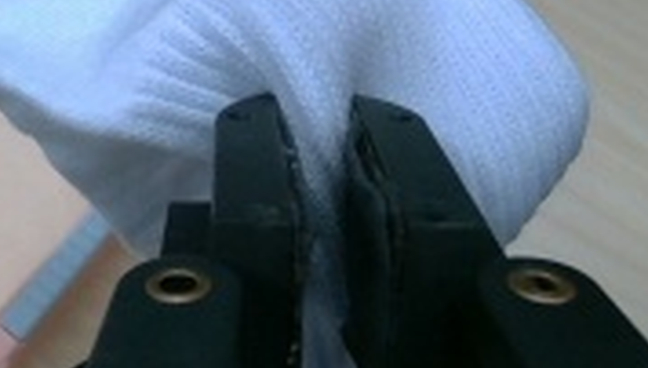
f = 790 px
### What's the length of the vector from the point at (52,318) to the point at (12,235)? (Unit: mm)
About 42 mm, straight-line.

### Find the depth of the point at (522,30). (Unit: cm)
Roughly 17 cm.

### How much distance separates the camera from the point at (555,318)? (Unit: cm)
It's roughly 7 cm from the lens.

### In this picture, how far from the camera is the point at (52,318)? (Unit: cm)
Estimated at 35 cm.

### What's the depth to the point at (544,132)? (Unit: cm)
16 cm, roughly.

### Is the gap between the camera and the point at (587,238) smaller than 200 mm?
no

